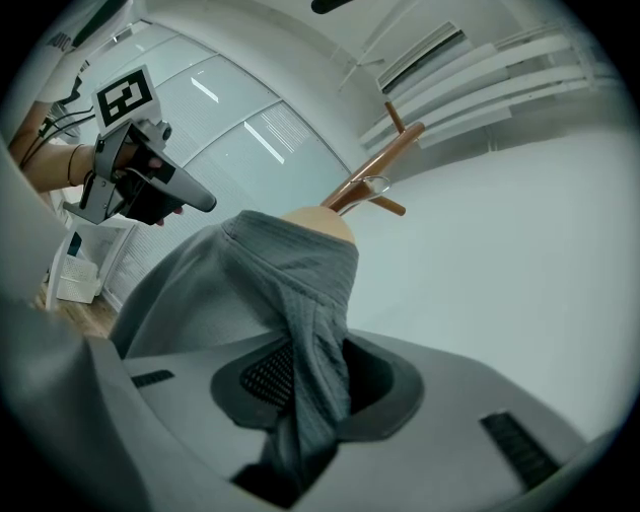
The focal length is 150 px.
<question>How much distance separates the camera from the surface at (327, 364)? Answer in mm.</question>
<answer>Approx. 87 millimetres.</answer>
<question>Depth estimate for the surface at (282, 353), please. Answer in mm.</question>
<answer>Approx. 81 millimetres.</answer>
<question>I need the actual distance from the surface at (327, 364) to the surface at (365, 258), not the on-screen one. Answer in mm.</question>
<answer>Approx. 735 millimetres.</answer>
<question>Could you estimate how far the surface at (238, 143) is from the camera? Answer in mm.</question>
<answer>Approx. 826 millimetres.</answer>
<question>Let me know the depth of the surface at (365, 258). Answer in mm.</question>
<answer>Approx. 782 millimetres.</answer>
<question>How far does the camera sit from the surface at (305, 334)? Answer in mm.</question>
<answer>Approx. 91 millimetres.</answer>
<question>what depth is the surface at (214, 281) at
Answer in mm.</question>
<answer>Approx. 117 millimetres.</answer>
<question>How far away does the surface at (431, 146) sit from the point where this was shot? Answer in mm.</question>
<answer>Approx. 853 millimetres.</answer>
